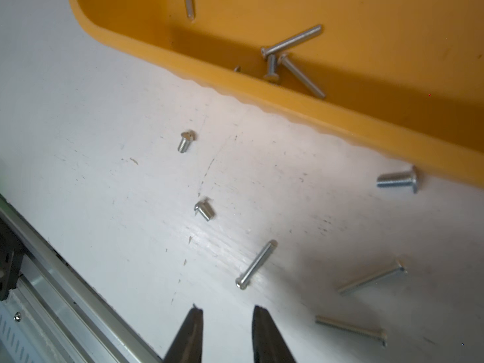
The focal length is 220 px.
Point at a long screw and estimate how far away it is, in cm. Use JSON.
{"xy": [242, 281], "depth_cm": 14.1}
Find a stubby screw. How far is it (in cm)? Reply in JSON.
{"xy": [203, 207], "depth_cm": 15.2}
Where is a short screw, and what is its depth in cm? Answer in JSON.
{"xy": [396, 180], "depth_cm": 10.7}
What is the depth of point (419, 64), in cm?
10.2
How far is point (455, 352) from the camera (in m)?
0.100
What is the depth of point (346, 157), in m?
0.117
